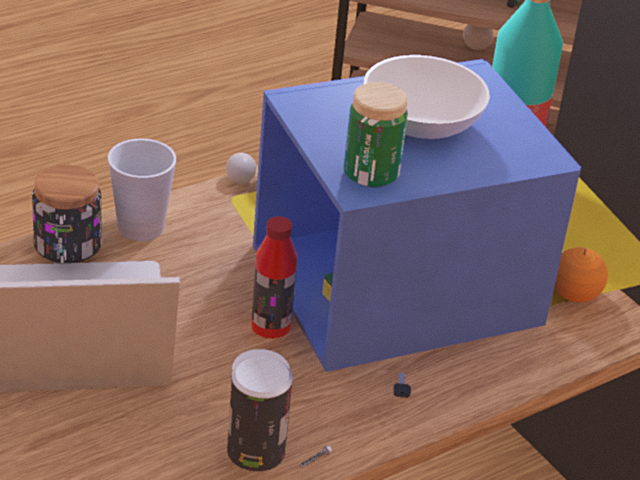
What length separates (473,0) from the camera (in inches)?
119.14

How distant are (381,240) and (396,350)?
0.184 m

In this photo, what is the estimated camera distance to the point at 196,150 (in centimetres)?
356.8

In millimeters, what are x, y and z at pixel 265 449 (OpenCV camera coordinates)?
(-60, 230, 1706)

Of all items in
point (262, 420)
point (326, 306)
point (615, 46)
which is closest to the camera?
point (262, 420)

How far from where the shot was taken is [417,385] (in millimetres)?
1866

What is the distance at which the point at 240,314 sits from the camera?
6.375ft

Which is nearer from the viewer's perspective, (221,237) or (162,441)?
(162,441)

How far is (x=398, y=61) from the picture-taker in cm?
190.6

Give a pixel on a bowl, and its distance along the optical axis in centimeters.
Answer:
(434,94), 191.5 centimeters

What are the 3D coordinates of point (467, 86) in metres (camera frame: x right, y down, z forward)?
(0.180, -0.188, 1.898)

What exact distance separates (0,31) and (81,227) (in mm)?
2082

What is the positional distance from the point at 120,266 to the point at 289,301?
24.0 cm

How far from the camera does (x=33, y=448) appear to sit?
1732 millimetres

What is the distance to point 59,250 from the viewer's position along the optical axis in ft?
6.471

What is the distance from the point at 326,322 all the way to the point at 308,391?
0.119 m

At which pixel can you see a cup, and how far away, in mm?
[141,186], 1976 mm

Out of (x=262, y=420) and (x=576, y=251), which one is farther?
(x=576, y=251)

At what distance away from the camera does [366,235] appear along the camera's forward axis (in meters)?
1.759
